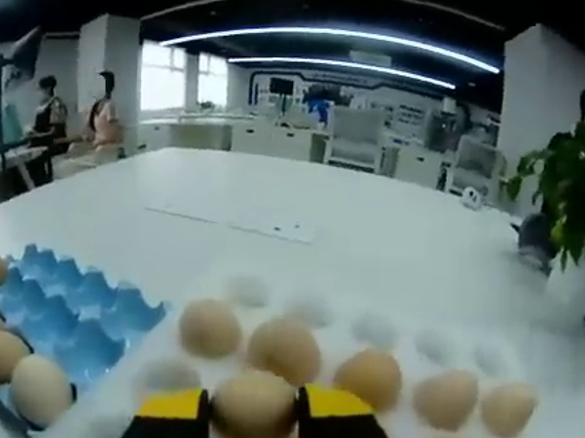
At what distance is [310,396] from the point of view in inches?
3.63

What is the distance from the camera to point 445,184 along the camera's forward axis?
227.7cm

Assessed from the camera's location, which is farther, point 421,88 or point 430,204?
point 421,88

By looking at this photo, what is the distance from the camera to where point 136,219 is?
40.0 centimetres

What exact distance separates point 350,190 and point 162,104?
5662mm

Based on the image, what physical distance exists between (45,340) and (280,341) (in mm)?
172

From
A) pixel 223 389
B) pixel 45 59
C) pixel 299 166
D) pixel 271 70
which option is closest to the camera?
pixel 223 389

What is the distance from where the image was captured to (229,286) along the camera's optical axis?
227mm

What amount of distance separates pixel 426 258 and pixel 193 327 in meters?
0.34

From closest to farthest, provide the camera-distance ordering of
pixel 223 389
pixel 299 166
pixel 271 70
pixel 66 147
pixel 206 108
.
pixel 223 389
pixel 299 166
pixel 66 147
pixel 206 108
pixel 271 70

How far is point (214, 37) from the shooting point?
5272 mm

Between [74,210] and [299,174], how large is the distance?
0.55 meters

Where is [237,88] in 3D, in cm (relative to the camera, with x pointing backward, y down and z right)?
(-647.2, -325.6, -123.9)

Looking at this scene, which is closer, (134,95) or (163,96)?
(134,95)

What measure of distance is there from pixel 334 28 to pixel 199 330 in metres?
5.17

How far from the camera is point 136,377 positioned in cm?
12.6

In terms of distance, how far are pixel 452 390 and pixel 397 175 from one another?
2.46 metres

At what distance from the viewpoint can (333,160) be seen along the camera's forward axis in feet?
8.07

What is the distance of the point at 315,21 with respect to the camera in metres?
4.05

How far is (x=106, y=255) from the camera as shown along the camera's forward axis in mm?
295

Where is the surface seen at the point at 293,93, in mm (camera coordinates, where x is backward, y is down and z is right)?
(-5983, -2798, 97)

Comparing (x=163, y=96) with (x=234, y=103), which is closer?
(x=163, y=96)

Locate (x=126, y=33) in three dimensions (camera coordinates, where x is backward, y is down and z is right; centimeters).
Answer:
(-313.7, -293.4, -231.8)
